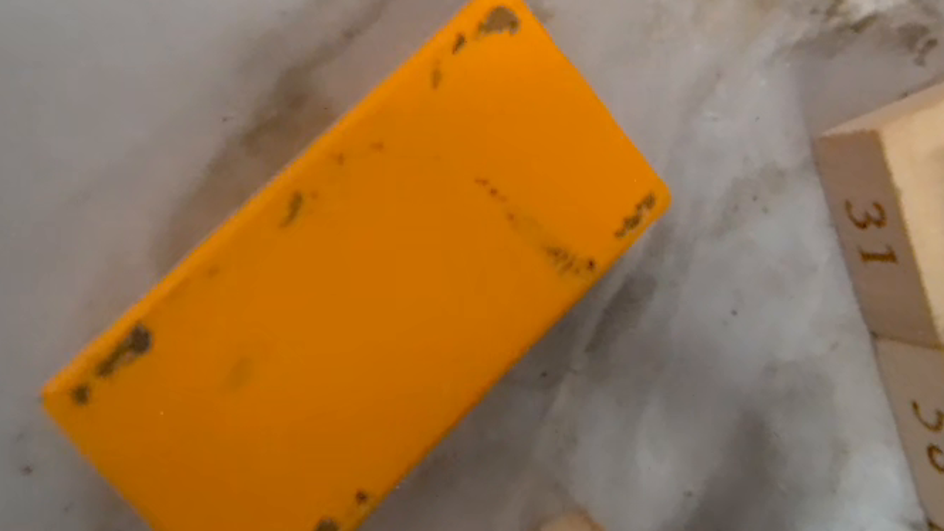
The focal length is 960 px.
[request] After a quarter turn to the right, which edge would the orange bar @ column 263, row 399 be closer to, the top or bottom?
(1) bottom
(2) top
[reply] (2)
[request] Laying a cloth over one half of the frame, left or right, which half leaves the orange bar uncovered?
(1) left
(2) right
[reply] (2)
